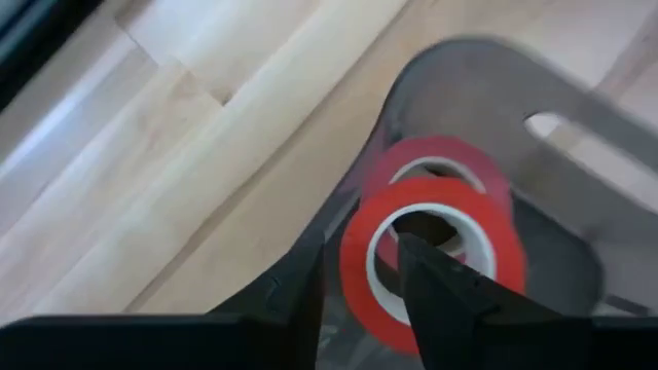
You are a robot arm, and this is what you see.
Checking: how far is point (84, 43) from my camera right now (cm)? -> 20.4 centimeters
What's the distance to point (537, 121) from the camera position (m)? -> 0.177 meters
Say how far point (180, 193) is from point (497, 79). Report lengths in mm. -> 190 millimeters
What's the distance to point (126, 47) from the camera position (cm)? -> 20.2 centimeters
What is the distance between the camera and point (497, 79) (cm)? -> 18.0 centimeters
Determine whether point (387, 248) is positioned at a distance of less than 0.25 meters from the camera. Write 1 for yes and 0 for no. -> 1
